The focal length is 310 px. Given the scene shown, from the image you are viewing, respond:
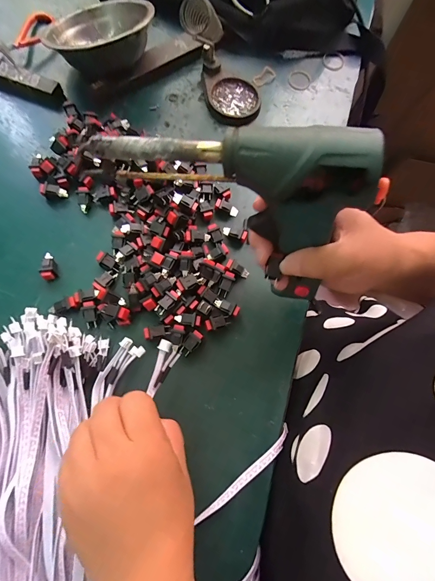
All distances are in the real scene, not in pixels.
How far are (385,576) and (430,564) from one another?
0.021 meters

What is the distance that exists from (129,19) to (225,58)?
126 mm

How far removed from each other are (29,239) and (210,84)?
0.286m

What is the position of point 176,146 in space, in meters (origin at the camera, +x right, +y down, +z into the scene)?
(-0.025, -0.087, 0.185)

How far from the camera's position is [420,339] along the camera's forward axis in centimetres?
20.7

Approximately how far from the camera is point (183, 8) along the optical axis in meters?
0.298

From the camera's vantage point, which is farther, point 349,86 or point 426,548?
point 349,86

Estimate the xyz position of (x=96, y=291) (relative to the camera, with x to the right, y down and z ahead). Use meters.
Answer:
(-0.118, 0.001, 0.298)

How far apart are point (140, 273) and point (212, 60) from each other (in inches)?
11.37

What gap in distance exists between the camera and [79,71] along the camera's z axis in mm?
356

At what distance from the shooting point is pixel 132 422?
201mm

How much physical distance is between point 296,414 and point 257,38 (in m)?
0.468

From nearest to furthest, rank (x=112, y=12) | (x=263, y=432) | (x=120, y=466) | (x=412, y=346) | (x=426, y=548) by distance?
(x=426, y=548)
(x=120, y=466)
(x=412, y=346)
(x=263, y=432)
(x=112, y=12)

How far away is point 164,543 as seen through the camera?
0.179 meters

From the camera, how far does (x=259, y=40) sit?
41.0 cm

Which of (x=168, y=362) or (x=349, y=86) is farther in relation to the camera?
(x=349, y=86)

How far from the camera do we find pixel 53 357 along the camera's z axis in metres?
0.253

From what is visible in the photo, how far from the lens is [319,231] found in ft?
0.686

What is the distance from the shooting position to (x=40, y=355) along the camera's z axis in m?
0.253

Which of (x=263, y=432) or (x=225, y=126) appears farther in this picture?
(x=225, y=126)

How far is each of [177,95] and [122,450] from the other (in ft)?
1.315

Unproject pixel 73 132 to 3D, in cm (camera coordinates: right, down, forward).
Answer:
(-15.9, -17.5, 33.9)

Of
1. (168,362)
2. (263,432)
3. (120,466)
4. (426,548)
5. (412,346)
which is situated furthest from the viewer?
(263,432)
